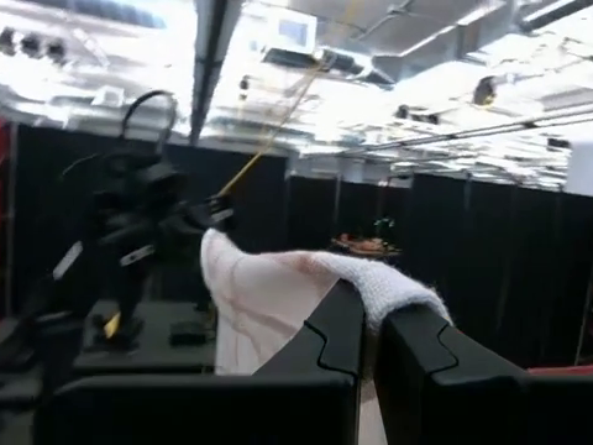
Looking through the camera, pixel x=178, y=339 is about 148 centimeters away.
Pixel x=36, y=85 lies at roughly 330 centimeters from the camera.
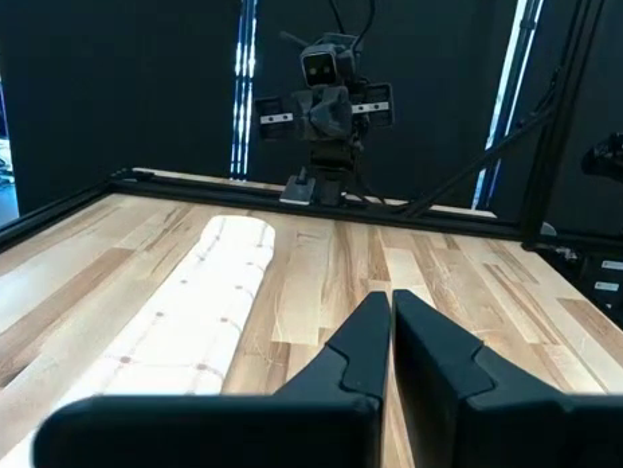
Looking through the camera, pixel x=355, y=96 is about 57 centimeters away.
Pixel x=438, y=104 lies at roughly 110 centimeters from the camera.
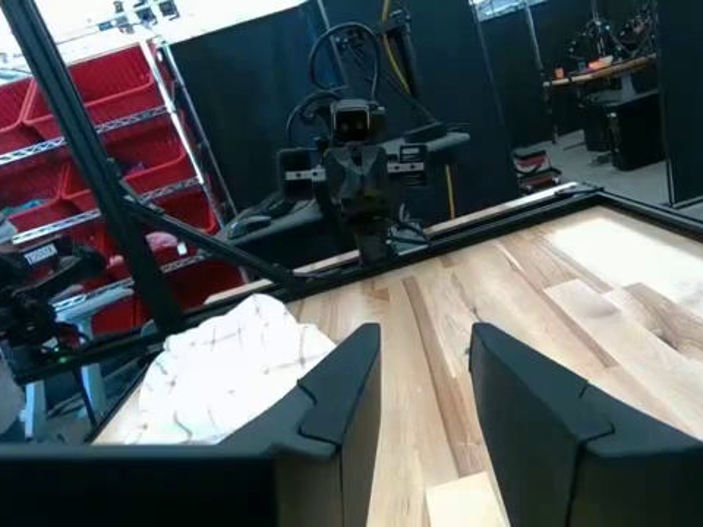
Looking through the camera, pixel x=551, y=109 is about 454 centimeters away.
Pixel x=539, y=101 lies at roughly 451 centimeters from the camera.
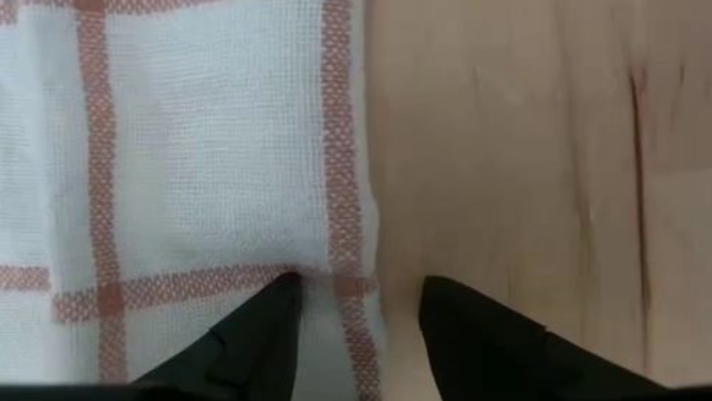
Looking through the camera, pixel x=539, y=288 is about 10 centimeters away.
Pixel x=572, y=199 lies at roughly 10 centimeters from the camera.
